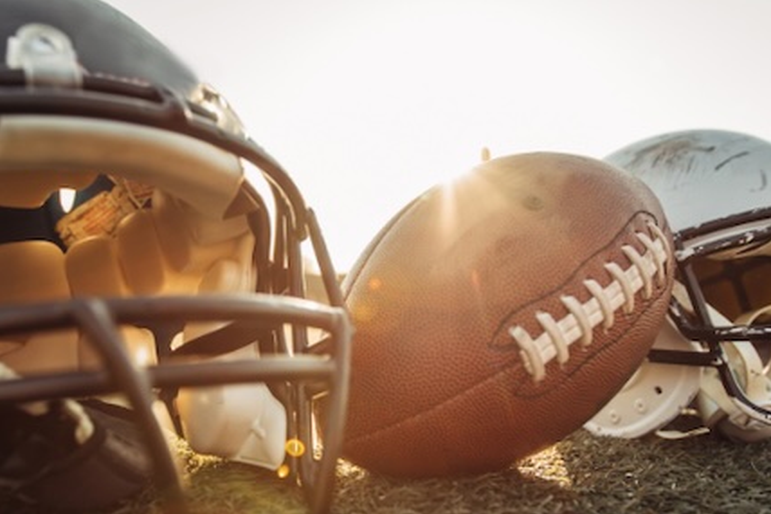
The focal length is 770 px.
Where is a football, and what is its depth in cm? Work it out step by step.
Pixel: (503, 312)
Edges: (348, 457), (640, 183)
Size in pixels = sqrt((640 - 348)^2 + (457 - 183)^2) = 400 px
Real size: about 23.5 cm
Depth = focal length * real size / size in pixels = 770 * 23.5 / 400 = 45.2 cm
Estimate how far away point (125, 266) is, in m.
0.538
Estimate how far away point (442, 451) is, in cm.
45.7
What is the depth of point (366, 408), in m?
0.460
